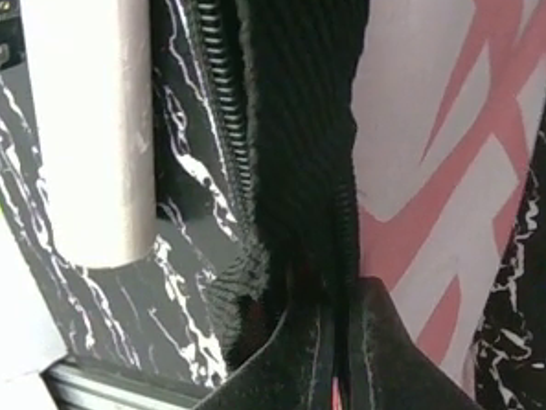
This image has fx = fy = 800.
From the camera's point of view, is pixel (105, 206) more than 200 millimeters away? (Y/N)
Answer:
Y
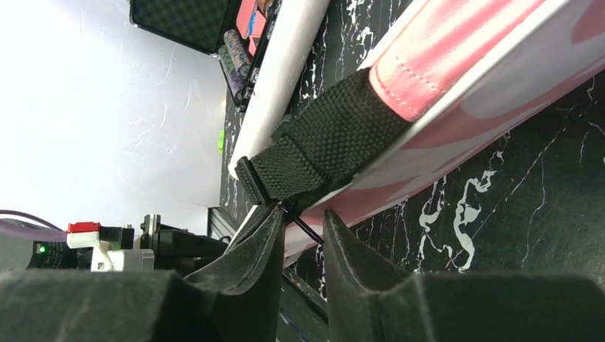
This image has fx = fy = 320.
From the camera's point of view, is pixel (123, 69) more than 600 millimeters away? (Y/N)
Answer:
Y
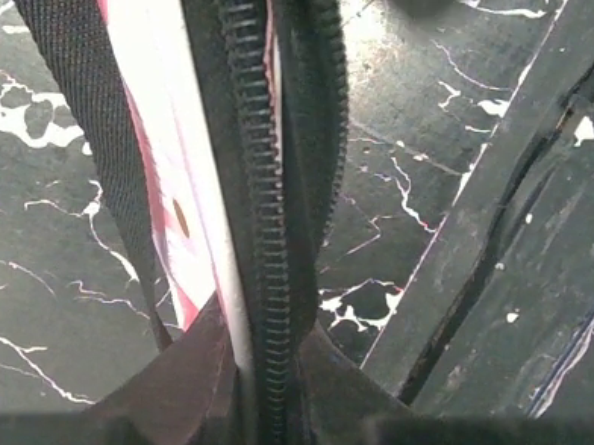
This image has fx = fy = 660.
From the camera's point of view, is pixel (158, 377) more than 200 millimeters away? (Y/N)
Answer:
N
